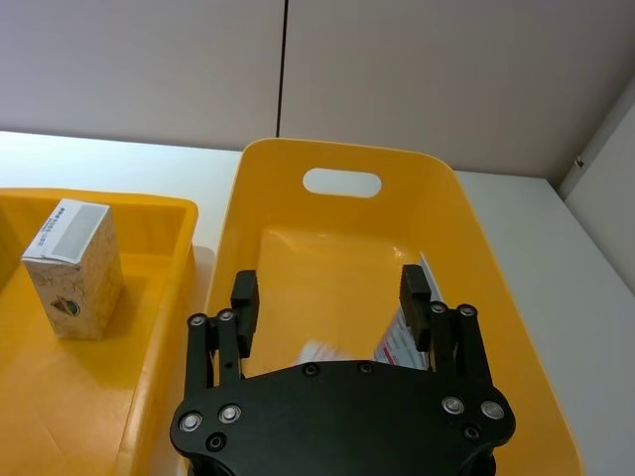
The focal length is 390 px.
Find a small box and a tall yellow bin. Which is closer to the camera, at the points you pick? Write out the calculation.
Small box: pixel (71, 262), depth: about 24.4 cm
Tall yellow bin: pixel (327, 253), depth: about 41.7 cm
Compare the depths: 24.4 < 41.7
Closer: small box
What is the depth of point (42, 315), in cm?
31.7
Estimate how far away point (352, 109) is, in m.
0.484
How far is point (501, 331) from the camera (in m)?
0.258
